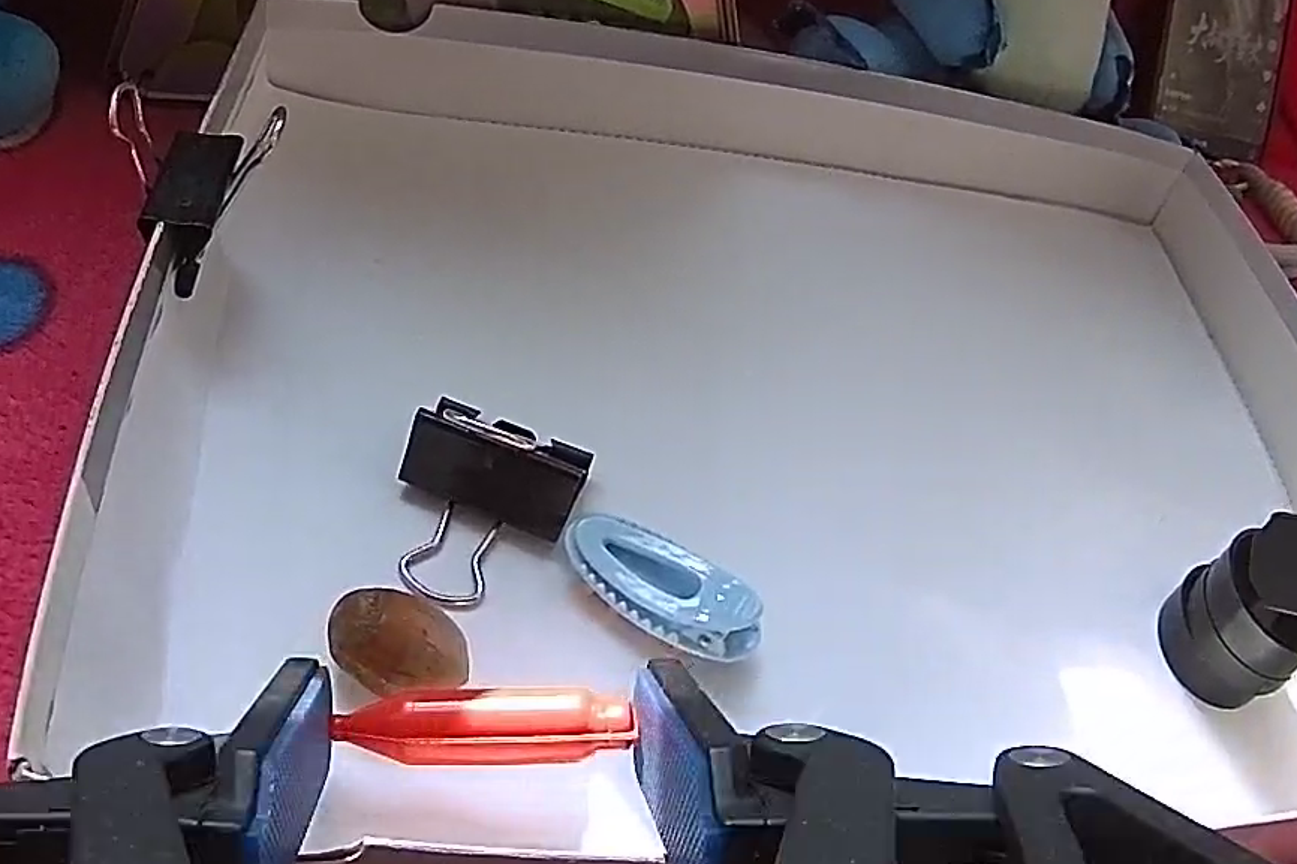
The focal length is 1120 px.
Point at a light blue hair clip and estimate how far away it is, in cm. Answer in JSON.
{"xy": [661, 589], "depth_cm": 19.5}
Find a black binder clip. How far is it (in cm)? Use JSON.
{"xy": [491, 466], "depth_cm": 20.5}
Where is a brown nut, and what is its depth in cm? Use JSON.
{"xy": [394, 641], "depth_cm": 17.7}
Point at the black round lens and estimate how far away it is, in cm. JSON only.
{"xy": [1237, 641], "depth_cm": 19.4}
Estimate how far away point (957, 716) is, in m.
0.198
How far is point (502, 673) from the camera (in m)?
0.191
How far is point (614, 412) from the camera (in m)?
0.239
